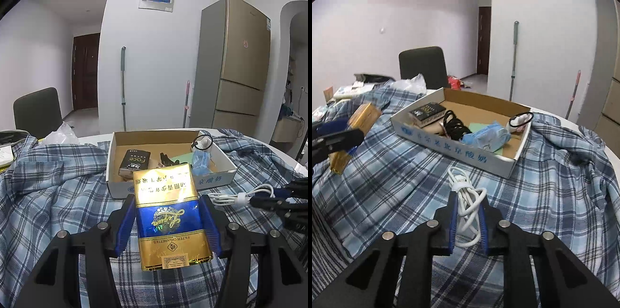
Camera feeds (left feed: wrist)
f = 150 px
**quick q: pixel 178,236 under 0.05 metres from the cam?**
No

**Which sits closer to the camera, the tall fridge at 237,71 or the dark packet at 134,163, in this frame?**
The dark packet

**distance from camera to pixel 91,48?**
Approx. 2.75 metres

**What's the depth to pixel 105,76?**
Approx. 1.15 metres

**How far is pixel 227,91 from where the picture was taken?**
Approx. 0.93 metres

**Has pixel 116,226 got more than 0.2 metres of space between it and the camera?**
No

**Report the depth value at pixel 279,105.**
Approx. 1.14 metres

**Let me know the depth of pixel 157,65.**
Approx. 1.19 metres

